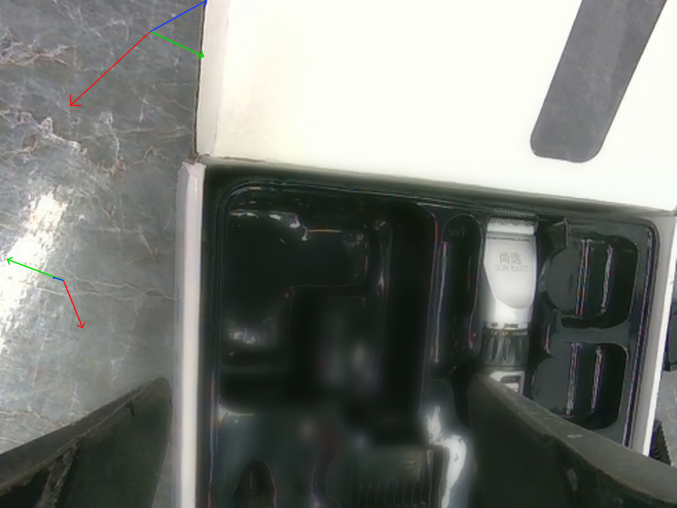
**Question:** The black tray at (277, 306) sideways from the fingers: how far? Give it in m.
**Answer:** left: 0.022 metres

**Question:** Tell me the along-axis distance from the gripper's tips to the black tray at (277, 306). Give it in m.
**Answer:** 0.102 metres

